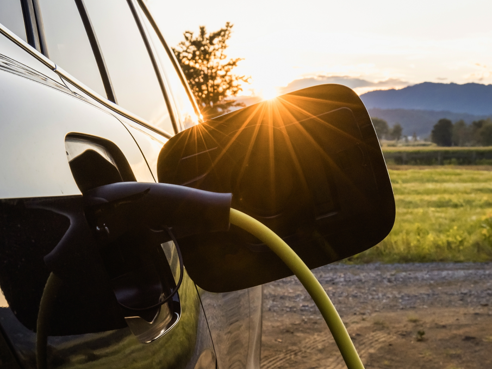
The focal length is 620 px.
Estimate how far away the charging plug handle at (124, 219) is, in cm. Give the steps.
Edges: (45, 257), (231, 196)
Actual size ≈ 25.6 cm
Apparent size = sqrt((231 - 45)^2 + (257 - 196)^2) = 196 px
Depth = focal length * actual size / apparent size = 620 * 25.6 / 196 = 81.0 cm
